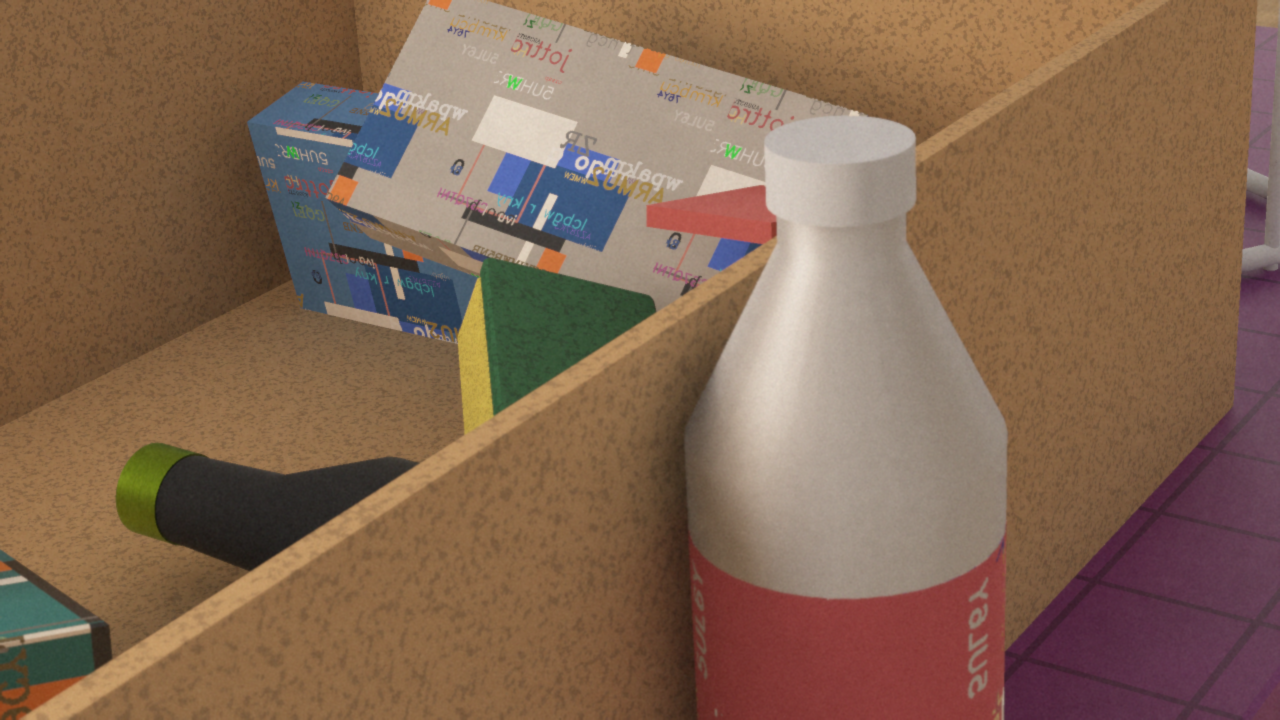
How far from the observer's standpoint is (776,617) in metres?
0.46

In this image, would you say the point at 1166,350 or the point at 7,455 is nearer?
the point at 1166,350

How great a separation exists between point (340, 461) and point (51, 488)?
0.10m

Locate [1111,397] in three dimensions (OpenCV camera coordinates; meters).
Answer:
(0.148, 0.012, 0.706)

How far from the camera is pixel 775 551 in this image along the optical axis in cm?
45.3

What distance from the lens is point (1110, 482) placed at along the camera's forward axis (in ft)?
2.36

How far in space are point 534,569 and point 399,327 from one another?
472 millimetres

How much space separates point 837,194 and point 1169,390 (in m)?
0.35

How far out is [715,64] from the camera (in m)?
0.88

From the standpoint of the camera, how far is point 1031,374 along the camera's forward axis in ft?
2.12

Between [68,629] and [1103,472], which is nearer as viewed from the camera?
[68,629]

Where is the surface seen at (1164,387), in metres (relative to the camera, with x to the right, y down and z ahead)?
(0.174, 0.009, 0.747)

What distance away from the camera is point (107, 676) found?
35.7cm

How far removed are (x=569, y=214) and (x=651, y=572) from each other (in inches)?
11.39

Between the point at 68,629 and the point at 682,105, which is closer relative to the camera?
the point at 68,629

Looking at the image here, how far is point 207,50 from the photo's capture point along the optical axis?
901 mm

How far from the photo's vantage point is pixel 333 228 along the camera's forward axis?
898 millimetres

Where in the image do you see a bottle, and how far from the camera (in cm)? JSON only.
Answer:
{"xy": [846, 464], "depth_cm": 44.4}
